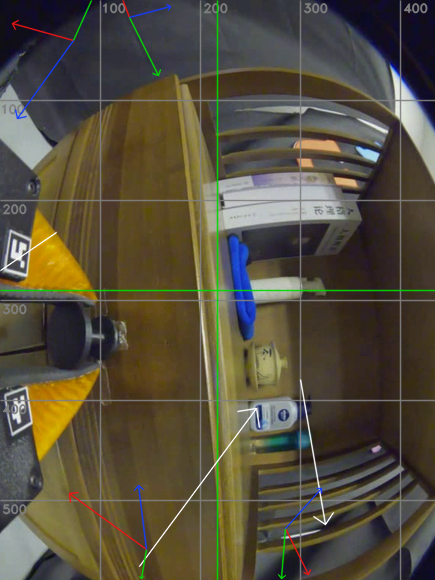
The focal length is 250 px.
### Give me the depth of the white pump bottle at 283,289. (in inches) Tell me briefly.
Approximately 17.5 in.

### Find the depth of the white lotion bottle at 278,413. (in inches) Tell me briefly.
15.7 in.

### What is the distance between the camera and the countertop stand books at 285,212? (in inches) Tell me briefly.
About 14.0 in from the camera.

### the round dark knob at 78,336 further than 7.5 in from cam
No

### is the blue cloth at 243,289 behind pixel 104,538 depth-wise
Yes

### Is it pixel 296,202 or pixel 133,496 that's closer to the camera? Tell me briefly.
Going with pixel 133,496.

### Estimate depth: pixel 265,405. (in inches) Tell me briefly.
Estimated at 16.0 in.

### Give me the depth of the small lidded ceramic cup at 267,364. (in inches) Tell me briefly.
Its depth is about 15.3 in.

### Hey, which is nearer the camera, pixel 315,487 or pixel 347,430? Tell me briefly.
Pixel 315,487 is in front.

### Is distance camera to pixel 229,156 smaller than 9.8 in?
No

